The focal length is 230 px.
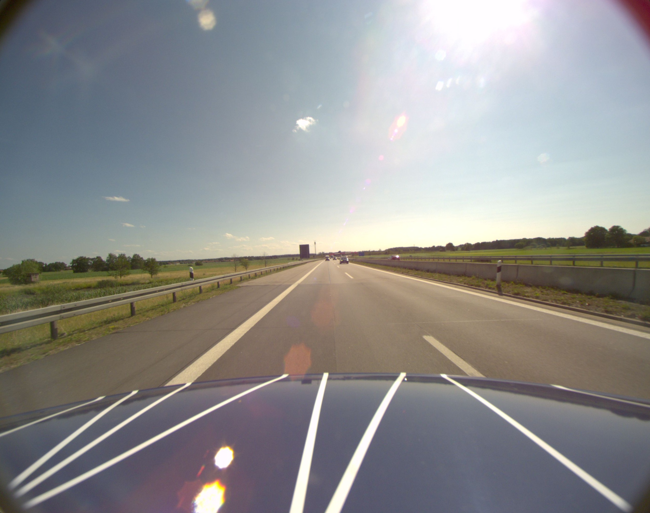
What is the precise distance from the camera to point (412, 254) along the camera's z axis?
196 feet

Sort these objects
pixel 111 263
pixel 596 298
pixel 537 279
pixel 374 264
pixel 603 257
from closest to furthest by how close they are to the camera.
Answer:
pixel 596 298 < pixel 537 279 < pixel 603 257 < pixel 374 264 < pixel 111 263

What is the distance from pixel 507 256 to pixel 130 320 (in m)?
33.9

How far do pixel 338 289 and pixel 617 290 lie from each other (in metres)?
8.99

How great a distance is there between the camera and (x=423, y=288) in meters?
11.1

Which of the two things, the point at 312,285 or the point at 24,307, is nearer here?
the point at 312,285

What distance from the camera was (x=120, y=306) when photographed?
19.9 ft

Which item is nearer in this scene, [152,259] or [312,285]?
[312,285]

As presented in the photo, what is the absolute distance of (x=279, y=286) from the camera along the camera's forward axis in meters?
13.4

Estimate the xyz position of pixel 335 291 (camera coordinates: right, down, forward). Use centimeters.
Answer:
(46, 155, 1107)

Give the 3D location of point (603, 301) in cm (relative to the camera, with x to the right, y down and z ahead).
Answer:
(759, 116, 625)

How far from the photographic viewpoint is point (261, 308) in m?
7.60

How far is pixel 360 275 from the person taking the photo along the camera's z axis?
1910 centimetres

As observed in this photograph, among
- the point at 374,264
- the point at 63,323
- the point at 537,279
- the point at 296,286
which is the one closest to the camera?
the point at 63,323

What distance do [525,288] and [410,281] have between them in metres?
5.81

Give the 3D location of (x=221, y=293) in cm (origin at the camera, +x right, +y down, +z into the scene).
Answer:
(-518, 170, 1129)

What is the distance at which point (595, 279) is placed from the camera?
262 inches

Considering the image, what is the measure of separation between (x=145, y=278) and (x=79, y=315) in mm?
76052

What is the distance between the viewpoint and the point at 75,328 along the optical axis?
23.6 ft

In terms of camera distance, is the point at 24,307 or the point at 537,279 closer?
the point at 537,279

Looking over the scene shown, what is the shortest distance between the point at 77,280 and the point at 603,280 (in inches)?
3544

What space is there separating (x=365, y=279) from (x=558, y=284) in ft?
32.3

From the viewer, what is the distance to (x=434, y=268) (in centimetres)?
1675
